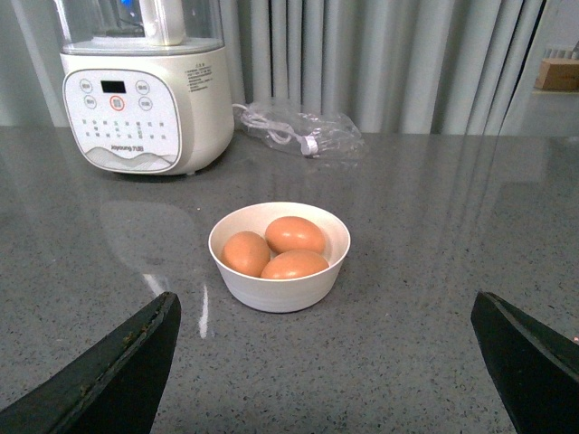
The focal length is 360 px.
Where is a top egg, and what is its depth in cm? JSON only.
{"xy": [290, 232], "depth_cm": 32.6}
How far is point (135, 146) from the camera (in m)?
0.466
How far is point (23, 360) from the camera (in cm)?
25.3
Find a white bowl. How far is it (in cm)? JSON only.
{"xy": [262, 294], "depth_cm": 27.2}
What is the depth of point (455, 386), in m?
0.234
